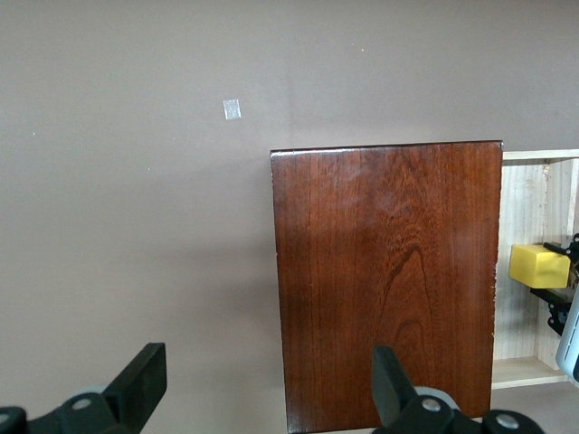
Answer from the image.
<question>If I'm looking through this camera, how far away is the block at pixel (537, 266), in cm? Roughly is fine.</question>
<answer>46 centimetres.</answer>
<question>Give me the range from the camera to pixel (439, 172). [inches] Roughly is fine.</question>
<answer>15 inches.</answer>
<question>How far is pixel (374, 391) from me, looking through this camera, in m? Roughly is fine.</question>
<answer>0.14 metres.</answer>
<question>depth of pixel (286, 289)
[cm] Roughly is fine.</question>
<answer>40 centimetres.</answer>
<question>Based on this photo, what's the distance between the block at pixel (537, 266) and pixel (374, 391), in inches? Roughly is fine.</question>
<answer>17 inches.</answer>
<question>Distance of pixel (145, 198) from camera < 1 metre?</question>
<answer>Yes.</answer>
